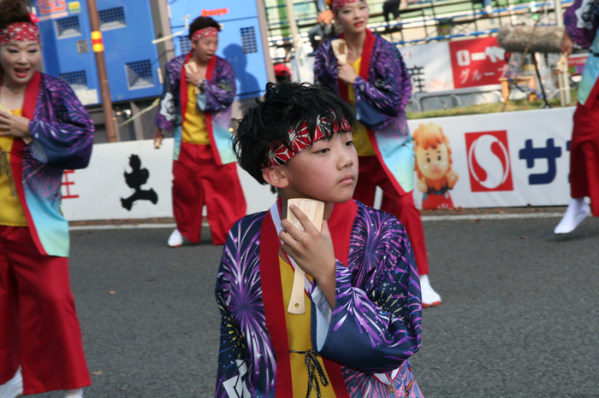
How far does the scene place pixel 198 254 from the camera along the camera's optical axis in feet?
22.0

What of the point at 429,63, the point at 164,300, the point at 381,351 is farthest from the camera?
the point at 429,63

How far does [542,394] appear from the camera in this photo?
3062 mm

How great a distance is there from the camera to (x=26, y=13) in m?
3.31

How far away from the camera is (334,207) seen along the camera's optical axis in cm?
175

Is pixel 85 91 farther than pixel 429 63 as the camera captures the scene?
Yes

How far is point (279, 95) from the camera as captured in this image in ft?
5.76

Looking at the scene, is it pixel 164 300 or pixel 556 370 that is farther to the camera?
pixel 164 300

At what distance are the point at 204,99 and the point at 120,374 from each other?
11.1ft

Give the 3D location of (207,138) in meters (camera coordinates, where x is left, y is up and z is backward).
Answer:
(0.86, 0.56, -6.86)

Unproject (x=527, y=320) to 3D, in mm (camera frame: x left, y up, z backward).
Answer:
(-1247, -667, -4008)

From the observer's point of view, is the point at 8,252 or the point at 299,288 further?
the point at 8,252

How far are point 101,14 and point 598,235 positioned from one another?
42.2 feet

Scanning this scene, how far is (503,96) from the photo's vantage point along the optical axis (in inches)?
505

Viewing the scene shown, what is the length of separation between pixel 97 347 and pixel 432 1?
13.8m

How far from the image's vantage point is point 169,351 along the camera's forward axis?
4109 mm

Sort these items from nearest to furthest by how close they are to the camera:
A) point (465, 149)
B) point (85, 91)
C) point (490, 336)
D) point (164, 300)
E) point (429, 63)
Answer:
1. point (490, 336)
2. point (164, 300)
3. point (465, 149)
4. point (429, 63)
5. point (85, 91)

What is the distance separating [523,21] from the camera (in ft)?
47.2

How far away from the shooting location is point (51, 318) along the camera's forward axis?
3262mm

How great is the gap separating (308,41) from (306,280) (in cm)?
1474

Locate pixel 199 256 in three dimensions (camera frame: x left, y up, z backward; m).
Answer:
(0.90, -0.52, -6.62)

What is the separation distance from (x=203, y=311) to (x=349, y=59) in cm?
191

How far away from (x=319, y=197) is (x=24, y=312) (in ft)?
6.95
